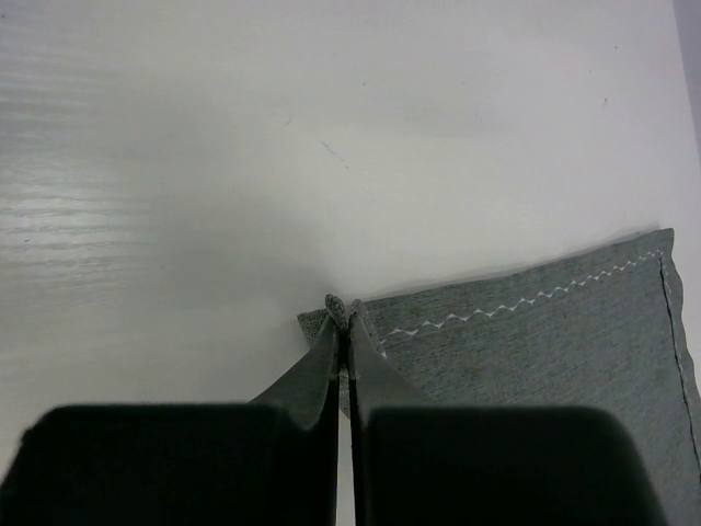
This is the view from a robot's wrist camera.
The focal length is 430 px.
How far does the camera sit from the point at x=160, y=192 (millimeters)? 170 mm
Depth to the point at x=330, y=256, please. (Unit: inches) 8.3 in
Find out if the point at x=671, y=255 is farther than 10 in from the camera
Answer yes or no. Yes
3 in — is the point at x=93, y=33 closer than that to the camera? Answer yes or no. No
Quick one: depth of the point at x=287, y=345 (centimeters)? 19.3 cm
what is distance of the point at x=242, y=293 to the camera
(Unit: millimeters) 184 mm
